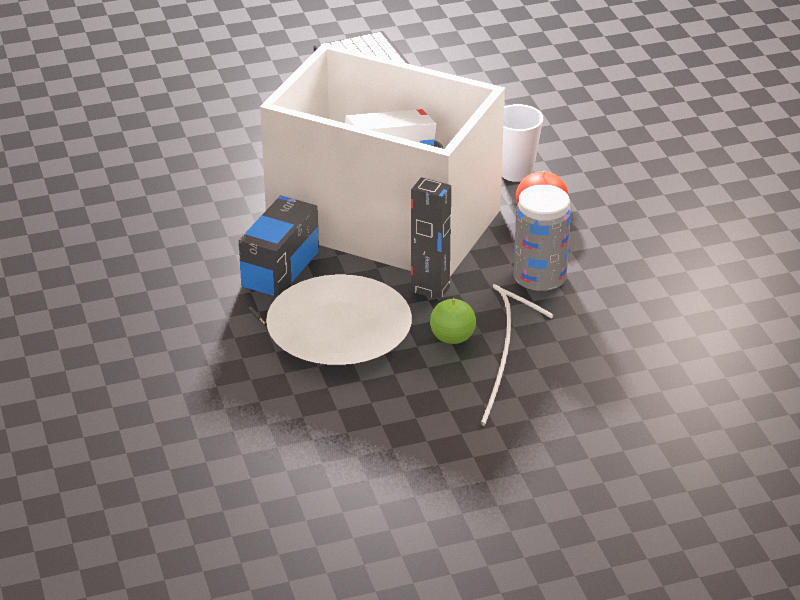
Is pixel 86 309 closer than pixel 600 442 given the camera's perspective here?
No

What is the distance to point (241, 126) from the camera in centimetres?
318.1

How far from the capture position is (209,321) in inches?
109.29

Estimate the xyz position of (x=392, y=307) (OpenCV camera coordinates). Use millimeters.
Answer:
(-11, 11, 2780)

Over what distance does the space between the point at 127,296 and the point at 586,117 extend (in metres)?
0.85

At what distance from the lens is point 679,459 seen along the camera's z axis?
2.54 meters

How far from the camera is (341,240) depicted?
9.504 feet

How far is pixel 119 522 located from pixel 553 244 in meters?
0.75

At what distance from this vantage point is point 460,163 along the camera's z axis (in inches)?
109.00

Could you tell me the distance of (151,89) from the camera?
3272mm

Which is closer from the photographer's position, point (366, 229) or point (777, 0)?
point (366, 229)

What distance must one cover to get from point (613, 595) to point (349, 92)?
0.98 m

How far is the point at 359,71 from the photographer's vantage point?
2944 millimetres

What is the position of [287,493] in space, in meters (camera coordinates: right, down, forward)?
(-0.144, 0.248, 2.495)

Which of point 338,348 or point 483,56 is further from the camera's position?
point 483,56

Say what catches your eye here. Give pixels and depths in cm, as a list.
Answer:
- cup (520,141): 299.7 cm

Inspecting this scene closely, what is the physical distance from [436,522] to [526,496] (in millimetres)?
125

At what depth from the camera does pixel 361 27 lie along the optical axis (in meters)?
3.44
